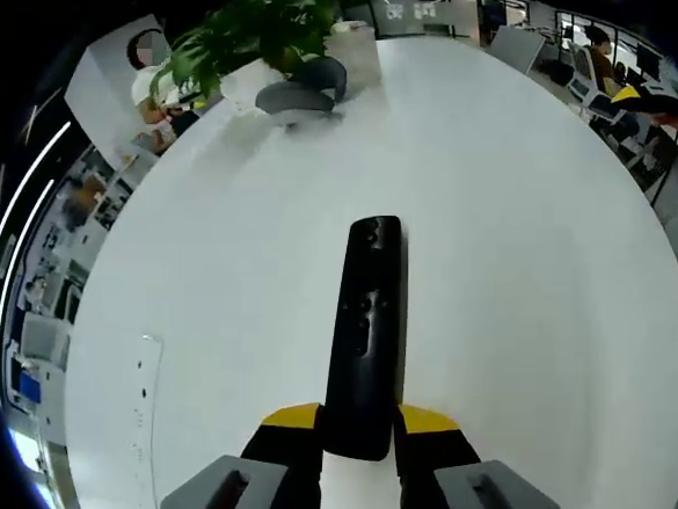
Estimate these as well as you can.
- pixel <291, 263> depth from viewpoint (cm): 19.2
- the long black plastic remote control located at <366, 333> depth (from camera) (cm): 12.1
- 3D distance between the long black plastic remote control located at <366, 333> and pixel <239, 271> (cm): 13.6
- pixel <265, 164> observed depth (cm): 29.9
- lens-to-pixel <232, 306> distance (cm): 18.7
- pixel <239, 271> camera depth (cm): 20.6
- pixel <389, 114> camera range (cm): 29.0
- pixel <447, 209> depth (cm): 17.8
